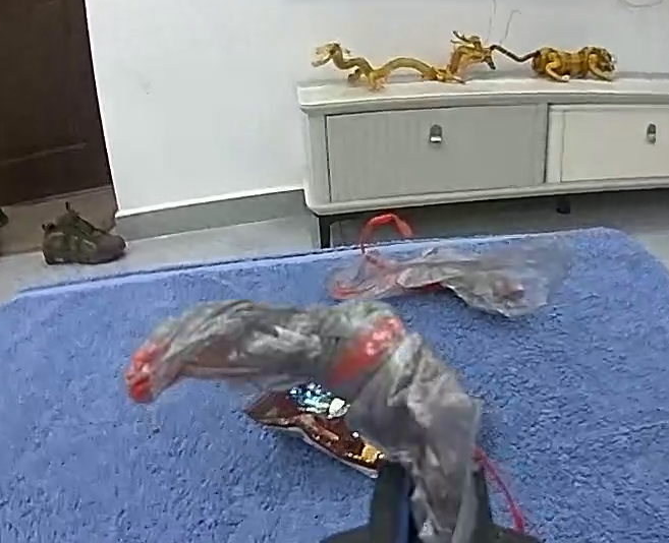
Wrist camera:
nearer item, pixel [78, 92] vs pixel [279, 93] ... pixel [279, 93]
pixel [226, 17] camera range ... 169 centimetres
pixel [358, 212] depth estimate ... 166 centimetres
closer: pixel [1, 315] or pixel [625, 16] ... pixel [1, 315]
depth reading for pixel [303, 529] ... 30 centimetres
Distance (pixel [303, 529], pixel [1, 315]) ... 39 centimetres
